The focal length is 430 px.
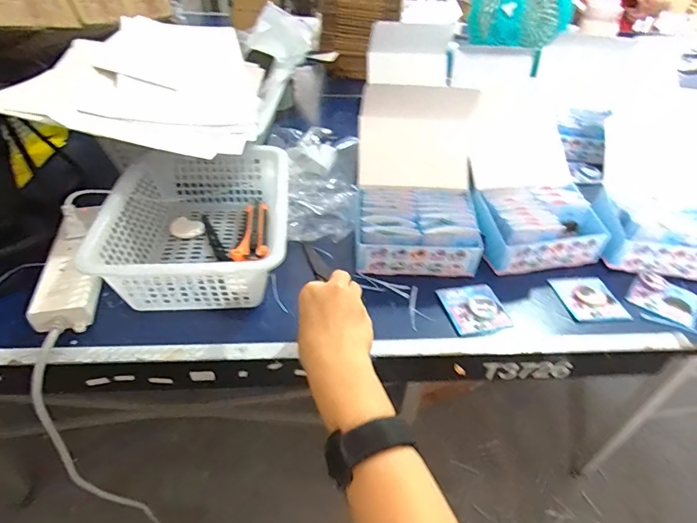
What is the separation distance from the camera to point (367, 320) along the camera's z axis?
38.3cm

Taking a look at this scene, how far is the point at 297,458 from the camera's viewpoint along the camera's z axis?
1.11 m

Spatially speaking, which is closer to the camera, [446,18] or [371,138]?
[371,138]

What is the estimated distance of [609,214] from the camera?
21.93 inches

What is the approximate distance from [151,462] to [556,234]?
3.523ft

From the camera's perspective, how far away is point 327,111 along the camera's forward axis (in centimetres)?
108.9

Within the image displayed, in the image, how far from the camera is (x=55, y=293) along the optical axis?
445 millimetres

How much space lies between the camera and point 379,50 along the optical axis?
0.75m

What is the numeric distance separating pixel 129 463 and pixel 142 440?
57 mm

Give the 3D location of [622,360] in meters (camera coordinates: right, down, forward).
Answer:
(0.301, 0.108, 0.469)

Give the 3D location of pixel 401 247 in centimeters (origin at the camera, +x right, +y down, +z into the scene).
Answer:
(6.2, -1.7, 50.0)

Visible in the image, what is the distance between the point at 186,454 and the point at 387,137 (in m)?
0.96

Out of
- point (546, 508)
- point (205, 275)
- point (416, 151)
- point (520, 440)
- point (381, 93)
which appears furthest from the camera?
point (520, 440)

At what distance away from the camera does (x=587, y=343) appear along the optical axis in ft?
1.51

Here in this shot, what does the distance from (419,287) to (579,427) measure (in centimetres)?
96.0

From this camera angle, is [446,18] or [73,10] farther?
[446,18]

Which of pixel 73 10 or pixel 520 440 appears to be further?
pixel 520 440

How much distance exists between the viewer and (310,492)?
1.06 meters

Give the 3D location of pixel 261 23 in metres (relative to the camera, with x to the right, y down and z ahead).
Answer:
(-0.147, -0.404, 0.722)

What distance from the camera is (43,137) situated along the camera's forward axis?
29.29 inches

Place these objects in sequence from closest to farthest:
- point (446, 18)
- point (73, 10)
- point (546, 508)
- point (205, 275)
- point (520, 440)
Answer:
point (205, 275) → point (73, 10) → point (546, 508) → point (520, 440) → point (446, 18)

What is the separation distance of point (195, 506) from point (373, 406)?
962 millimetres

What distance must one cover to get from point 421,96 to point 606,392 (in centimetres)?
101.9
